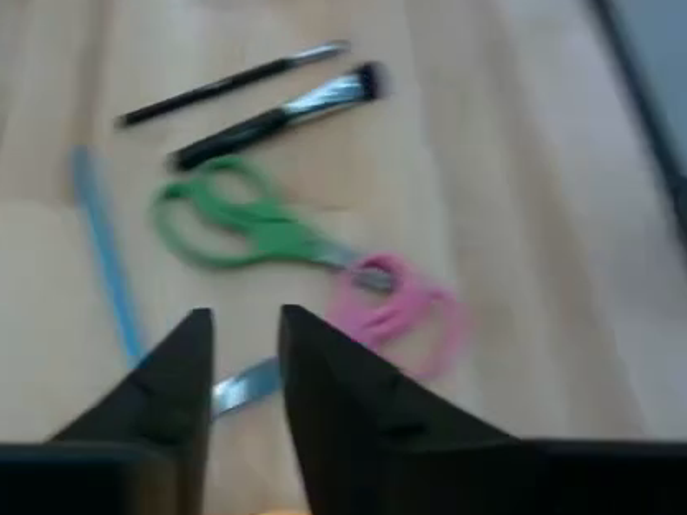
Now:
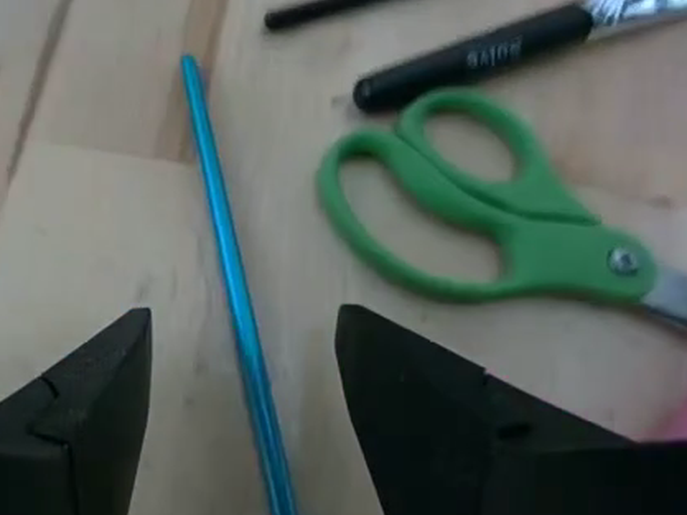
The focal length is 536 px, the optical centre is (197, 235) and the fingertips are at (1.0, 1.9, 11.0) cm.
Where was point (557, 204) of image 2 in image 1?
[276, 214]
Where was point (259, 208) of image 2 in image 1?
[121, 229]
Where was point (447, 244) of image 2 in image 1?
[223, 239]
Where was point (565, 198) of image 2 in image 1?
[279, 210]
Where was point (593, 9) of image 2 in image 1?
[286, 109]
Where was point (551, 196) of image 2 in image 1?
[272, 209]
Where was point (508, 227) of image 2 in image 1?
[250, 227]
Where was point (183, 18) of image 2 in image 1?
[71, 119]
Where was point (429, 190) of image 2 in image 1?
[210, 211]
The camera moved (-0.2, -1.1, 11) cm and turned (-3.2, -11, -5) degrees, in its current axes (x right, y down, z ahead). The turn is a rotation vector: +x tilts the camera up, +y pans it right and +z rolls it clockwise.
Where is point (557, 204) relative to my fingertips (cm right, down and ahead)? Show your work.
Same point in image 1: (276, 214)
Lens distortion: small
Without the rotation = (276, 214) rotated by (3.2, 11, 5) degrees = (389, 194)
Disparity in x = 389 − 557 = -168 px
Pixels from centre = 389 − 197 = 192 px
Depth = (focal length × move right − pixels from centre × move ahead) ÷ disparity = (536 × (-0.2) − 192 × 11) ÷ (-168) = (-107.2 − 2112) ÷ (-168) = -2219.2 ÷ (-168) = 13.2 cm
Right of the camera = (x − centre x) × depth ÷ focal length = (557 − 197) × 13.2 ÷ 536 = 8.9 cm
Down from the camera = (y − centre y) × depth ÷ focal length = (204 − 235) × 13.2 ÷ 536 = -0.8 cm
Offset = (right, down, depth) − fingertips = (8.9, -0.8, 13.2) − (1.0, 1.9, 11.0) = (7.9, -2.7, 2.2) cm
Is that point where the fingertips would close? no
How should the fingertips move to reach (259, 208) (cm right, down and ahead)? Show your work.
Same point in image 1: (121, 229)
Lens distortion: small
Without the rotation = (121, 229) rotated by (3.2, 11, 5) degrees = (226, 197)
Disparity in x = 226 − 259 = -33 px
Pixels from centre = 226 − 197 = 29 px
Depth = (focal length × move right − pixels from centre × move ahead) ÷ disparity = (536 × (-0.2) − 29 × 11) ÷ (-33) = (-107.2 − 319) ÷ (-33) = -426.2 ÷ (-33) = 12.9 cm
Right of the camera = (x − centre x) × depth ÷ focal length = (259 − 197) × 12.9 ÷ 536 = 1.5 cm
Down from the camera = (y − centre y) × depth ÷ focal length = (208 − 235) × 12.9 ÷ 536 = -0.6 cm
Offset = (right, down, depth) − fingertips = (1.5, -0.6, 12.9) − (1.0, 1.9, 11.0) = (0.5, -2.5, 1.9) cm
Is that point where the fingertips would close? no
